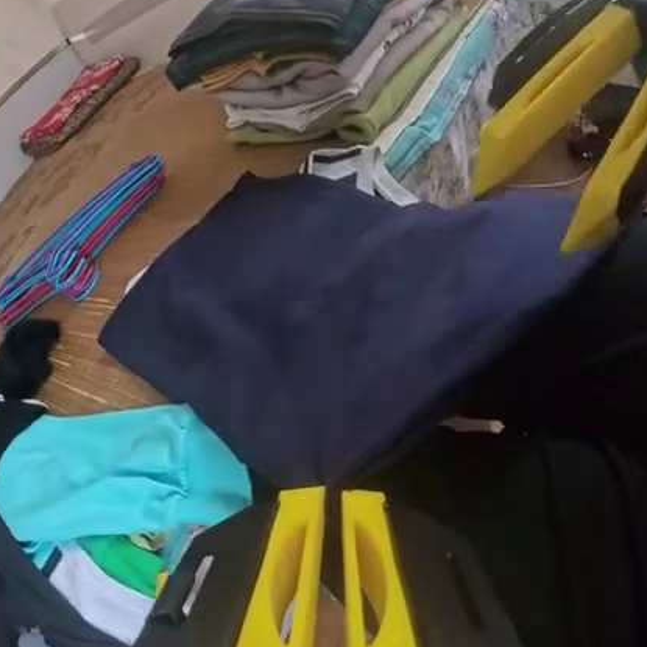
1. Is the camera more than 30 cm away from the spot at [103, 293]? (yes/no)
yes
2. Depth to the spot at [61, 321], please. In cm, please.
74.5 cm
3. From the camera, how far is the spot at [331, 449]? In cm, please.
33.2 cm
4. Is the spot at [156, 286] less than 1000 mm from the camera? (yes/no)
yes
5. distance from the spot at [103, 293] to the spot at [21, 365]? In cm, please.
18.1 cm
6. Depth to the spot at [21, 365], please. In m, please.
0.637 m
